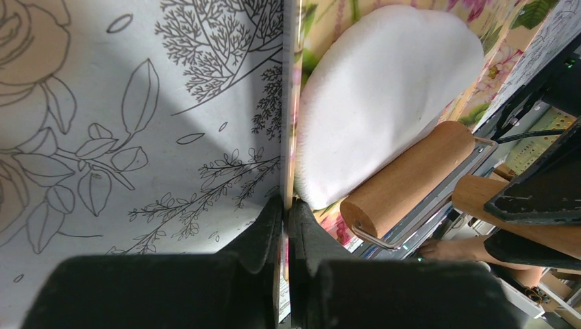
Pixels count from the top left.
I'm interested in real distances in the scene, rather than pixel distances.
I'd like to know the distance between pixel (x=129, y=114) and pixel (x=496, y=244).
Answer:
169 mm
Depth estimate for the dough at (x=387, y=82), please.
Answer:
119 mm
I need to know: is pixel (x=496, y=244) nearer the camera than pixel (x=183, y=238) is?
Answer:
No
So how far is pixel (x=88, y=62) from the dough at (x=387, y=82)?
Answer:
101 mm
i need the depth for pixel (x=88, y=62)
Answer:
62 mm
